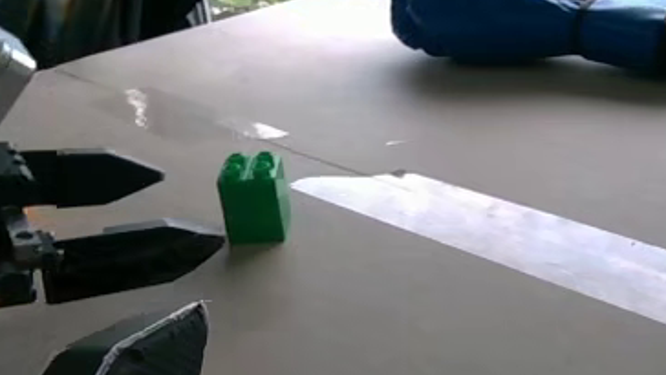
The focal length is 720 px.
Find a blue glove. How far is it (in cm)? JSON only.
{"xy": [555, 4], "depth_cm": 58.9}
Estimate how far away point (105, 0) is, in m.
0.988
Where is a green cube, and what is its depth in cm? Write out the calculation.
Pixel: (257, 196)
Edges: (249, 156), (259, 245)
Span in the image = √((259 − 249)² + (245 − 156)²) = 90 px
Actual span ≈ 4.9 cm
Distance = focal length × actual span / span in the image = 720 × 4.9 / 90 = 39.2 cm
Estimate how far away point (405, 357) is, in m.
0.302
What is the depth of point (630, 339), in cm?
30.0
